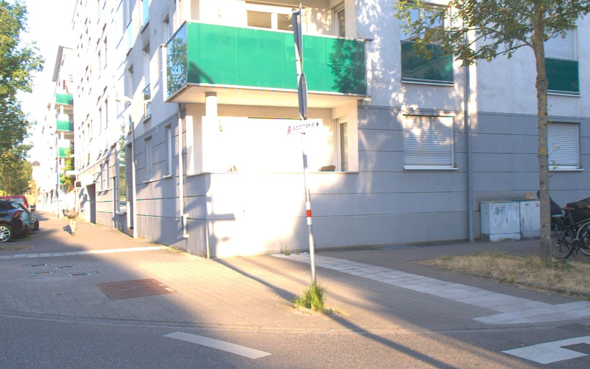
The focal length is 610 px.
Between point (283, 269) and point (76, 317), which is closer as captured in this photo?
point (76, 317)

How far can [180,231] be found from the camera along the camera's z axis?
15577 millimetres

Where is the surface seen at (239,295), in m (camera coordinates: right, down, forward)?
(-0.81, 1.53, 8.86)

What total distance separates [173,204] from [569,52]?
12.5 metres

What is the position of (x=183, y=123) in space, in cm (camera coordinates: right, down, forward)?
(-273, -141, 1490)

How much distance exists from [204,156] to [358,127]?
384 cm

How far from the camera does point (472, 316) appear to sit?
7274 mm

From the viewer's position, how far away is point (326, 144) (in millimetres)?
16195

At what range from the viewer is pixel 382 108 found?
50.2ft

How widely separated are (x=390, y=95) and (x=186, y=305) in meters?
8.98

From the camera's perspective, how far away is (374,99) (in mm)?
15173

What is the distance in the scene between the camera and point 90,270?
12.0 metres

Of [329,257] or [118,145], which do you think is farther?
[118,145]

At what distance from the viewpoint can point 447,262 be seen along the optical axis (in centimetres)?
1159

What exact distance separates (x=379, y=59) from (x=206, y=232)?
600 cm

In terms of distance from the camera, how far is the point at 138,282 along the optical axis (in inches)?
403

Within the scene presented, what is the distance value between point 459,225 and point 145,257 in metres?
8.15

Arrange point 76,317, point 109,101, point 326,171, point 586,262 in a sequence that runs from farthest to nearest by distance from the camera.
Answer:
point 109,101
point 326,171
point 586,262
point 76,317

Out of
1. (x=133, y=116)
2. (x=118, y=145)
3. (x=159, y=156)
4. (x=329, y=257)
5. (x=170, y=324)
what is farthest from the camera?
(x=118, y=145)

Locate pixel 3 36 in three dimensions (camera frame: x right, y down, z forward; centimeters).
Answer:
(-776, -374, 1605)

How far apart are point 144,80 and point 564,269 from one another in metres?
14.5

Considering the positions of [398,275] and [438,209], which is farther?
[438,209]

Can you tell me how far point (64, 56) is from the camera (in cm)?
7049
